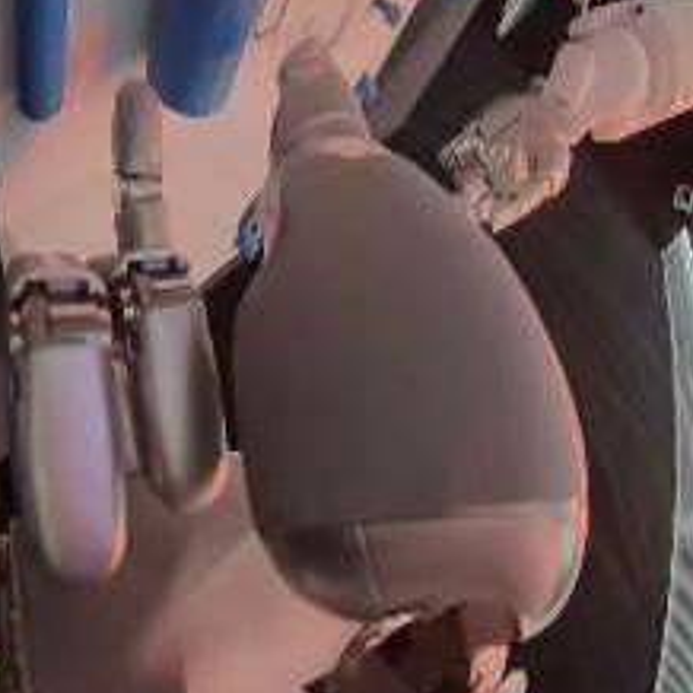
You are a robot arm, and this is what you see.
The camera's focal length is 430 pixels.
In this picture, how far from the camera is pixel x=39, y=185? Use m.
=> That's 0.126 m.
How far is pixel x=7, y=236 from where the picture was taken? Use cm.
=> I'd estimate 12.8 cm.
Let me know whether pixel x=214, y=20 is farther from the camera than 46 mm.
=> yes
